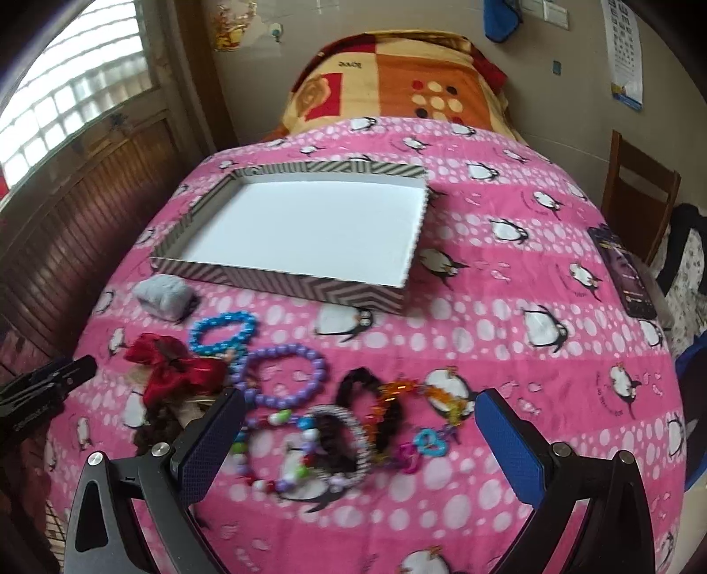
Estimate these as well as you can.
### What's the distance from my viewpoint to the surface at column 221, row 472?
~16.6 cm

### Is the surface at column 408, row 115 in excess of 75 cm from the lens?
nope

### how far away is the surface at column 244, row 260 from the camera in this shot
~29.8 cm

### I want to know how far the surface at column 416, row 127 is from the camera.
~41.6 cm

